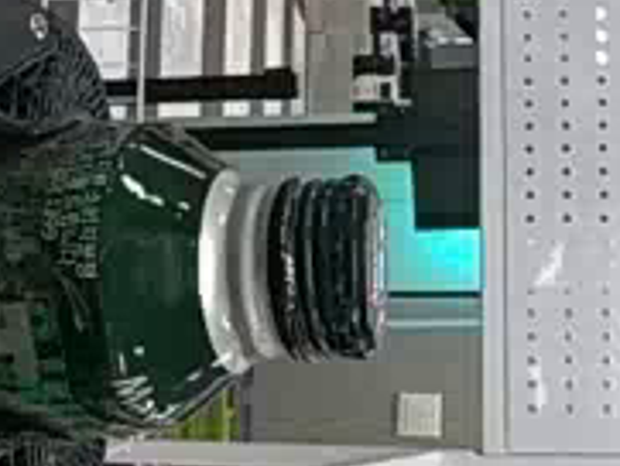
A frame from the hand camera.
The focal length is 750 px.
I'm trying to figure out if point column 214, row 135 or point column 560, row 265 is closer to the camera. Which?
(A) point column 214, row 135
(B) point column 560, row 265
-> B
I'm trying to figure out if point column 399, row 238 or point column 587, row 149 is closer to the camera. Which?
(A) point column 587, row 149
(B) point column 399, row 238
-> A
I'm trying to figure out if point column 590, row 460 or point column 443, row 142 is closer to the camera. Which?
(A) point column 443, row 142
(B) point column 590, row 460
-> B
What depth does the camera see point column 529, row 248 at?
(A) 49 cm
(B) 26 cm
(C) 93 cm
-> A
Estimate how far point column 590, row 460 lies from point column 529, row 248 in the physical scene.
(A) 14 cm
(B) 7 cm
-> A
